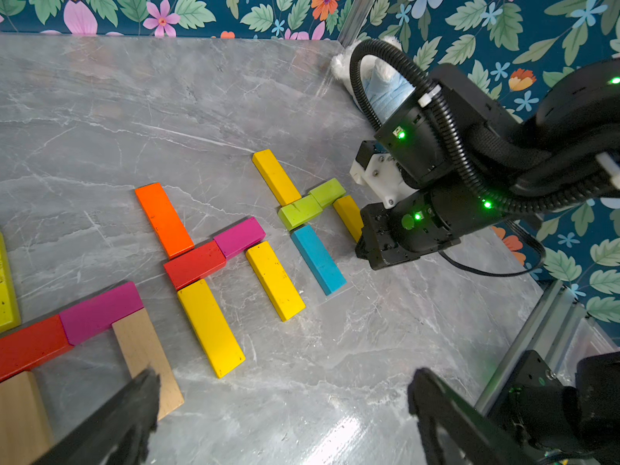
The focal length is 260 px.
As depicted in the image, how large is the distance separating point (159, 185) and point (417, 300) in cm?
38.3

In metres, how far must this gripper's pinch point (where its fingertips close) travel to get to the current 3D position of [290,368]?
0.208

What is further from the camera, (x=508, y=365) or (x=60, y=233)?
(x=508, y=365)

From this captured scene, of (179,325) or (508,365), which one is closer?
(179,325)

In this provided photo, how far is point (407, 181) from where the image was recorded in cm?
26.7

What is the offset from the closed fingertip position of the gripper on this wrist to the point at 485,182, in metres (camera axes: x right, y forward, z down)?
(0.134, 0.105, -0.085)

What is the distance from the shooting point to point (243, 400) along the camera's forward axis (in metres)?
0.251

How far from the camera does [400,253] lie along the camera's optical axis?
0.290m

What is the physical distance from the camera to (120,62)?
1.251 feet

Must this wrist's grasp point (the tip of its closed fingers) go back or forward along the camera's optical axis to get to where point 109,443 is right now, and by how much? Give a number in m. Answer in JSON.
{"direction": "back", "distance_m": 0.038}

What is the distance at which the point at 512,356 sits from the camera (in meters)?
0.423

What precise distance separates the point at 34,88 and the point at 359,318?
1.648 ft

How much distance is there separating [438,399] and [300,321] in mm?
239

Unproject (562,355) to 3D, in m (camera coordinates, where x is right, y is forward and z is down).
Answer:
(0.420, 0.465, 0.192)

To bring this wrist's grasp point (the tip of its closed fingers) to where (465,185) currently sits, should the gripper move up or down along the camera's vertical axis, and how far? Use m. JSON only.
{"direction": "up", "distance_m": 0.085}

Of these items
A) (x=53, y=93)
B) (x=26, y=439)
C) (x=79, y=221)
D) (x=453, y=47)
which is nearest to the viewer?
(x=26, y=439)

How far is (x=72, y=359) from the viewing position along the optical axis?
211 millimetres

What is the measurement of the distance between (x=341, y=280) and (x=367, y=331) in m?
0.068

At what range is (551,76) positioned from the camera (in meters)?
0.497

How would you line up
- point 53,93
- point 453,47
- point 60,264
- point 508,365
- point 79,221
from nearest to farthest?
1. point 60,264
2. point 79,221
3. point 53,93
4. point 508,365
5. point 453,47

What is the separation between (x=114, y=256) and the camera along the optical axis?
260mm

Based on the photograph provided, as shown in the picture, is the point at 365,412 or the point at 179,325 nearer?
the point at 179,325

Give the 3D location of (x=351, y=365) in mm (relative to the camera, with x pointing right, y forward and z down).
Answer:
(48, 311, 148)

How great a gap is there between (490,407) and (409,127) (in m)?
0.366

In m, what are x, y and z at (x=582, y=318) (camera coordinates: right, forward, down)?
(0.521, 0.538, 0.155)

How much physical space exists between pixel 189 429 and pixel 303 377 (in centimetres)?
11.7

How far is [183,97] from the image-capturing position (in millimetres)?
398
